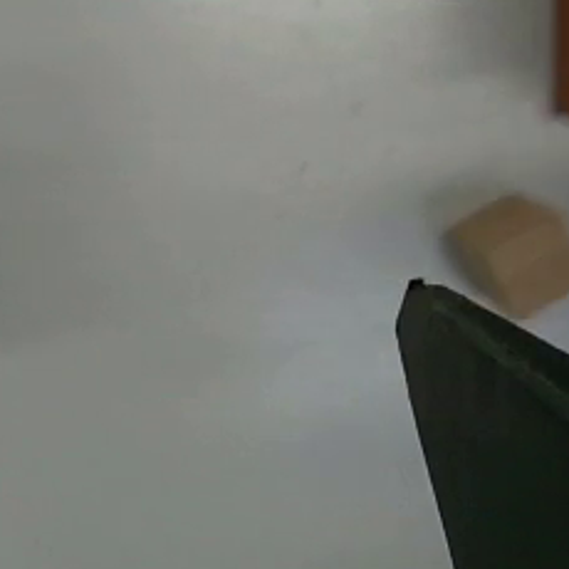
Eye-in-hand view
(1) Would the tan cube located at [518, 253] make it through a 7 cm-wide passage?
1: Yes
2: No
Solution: 1
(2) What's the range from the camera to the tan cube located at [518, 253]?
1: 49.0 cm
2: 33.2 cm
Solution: 2
